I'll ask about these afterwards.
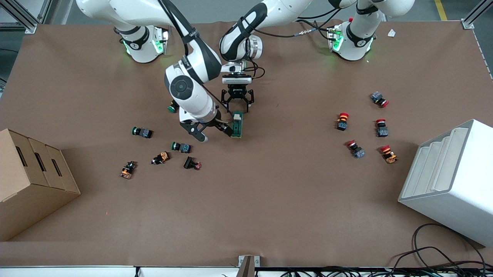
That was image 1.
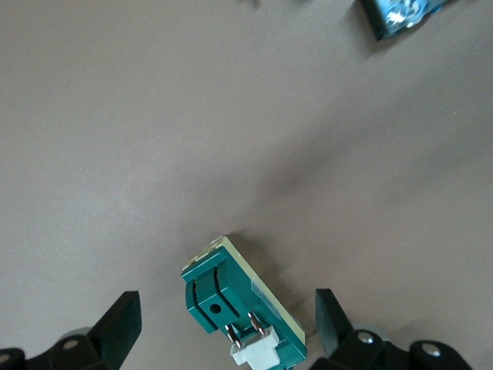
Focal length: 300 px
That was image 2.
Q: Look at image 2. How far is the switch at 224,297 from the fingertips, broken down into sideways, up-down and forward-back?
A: Left 0.6cm, down 2.8cm, forward 5.2cm.
